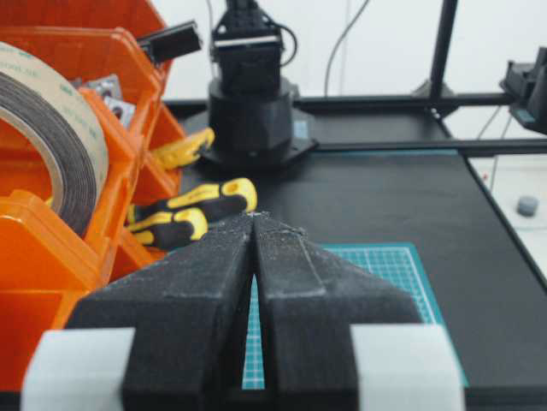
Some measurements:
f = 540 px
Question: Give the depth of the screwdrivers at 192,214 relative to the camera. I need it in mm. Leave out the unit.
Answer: 368

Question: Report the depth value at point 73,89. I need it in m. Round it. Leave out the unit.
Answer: 0.24

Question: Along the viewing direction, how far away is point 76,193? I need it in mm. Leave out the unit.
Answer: 246

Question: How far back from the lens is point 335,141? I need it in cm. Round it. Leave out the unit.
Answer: 80

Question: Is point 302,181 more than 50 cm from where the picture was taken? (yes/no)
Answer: Yes.

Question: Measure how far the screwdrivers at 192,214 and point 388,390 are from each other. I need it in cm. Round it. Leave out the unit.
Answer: 31

